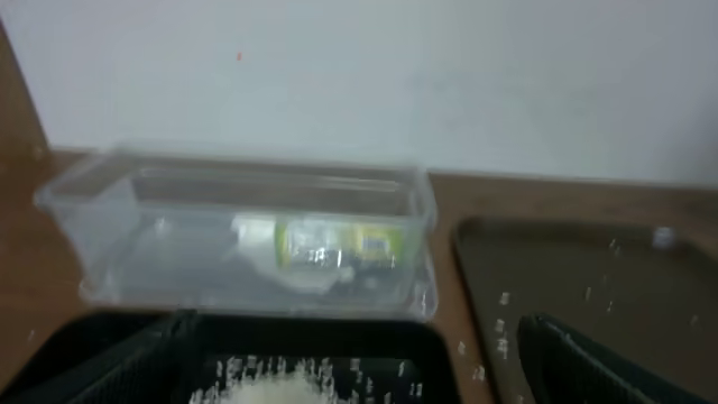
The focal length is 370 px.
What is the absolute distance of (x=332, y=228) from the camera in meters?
0.327

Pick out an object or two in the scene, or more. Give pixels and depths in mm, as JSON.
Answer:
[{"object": "rice", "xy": [286, 386], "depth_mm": 259}]

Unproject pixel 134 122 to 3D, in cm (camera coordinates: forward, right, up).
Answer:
(60.4, -38.1, 13.3)

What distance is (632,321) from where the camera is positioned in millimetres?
333

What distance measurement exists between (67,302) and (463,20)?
0.575 m

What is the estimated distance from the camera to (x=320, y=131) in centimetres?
60.2

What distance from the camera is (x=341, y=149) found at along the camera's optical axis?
2.021 ft

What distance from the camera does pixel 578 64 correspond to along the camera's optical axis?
54.3cm

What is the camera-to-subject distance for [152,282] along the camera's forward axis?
338mm

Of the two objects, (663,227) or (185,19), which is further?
(185,19)

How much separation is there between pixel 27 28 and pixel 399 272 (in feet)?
2.151

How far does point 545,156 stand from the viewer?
61.1 cm

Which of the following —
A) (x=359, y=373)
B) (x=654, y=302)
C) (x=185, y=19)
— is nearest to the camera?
(x=359, y=373)

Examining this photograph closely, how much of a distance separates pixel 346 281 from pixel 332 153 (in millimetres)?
312

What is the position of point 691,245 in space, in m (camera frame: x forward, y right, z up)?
(0.438, 0.400, -0.052)

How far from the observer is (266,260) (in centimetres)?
34.6

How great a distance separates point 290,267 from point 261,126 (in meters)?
0.323
